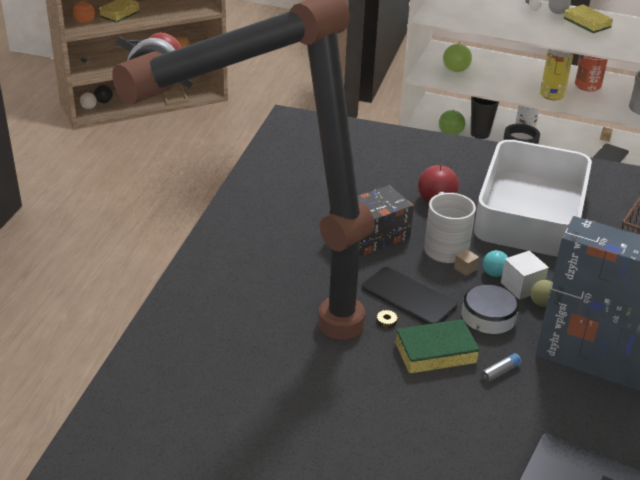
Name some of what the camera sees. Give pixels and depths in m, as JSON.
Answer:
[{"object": "bin", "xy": [531, 193], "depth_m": 1.816}, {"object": "can", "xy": [490, 309], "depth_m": 1.498}]

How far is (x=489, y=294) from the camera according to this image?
1.527 metres

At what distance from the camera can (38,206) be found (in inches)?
118.32

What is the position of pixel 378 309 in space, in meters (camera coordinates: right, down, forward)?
(0.092, 0.109, 1.543)

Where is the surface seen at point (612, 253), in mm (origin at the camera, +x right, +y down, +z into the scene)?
(391, 18, 1316)

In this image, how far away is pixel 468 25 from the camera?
2530 millimetres

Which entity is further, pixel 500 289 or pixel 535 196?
pixel 535 196

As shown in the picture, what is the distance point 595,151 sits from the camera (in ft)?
8.879

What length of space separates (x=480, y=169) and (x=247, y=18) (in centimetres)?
248.4

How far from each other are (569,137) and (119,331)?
1.345 meters

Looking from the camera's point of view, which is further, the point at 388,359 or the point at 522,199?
the point at 522,199

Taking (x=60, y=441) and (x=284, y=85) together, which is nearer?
(x=60, y=441)

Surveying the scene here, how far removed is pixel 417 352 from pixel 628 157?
58.83 inches

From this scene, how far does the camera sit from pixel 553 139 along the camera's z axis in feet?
9.025

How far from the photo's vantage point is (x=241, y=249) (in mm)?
1655

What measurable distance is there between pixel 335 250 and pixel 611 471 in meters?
0.471

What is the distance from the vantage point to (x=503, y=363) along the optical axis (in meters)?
1.428

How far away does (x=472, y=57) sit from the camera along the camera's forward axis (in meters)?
2.765
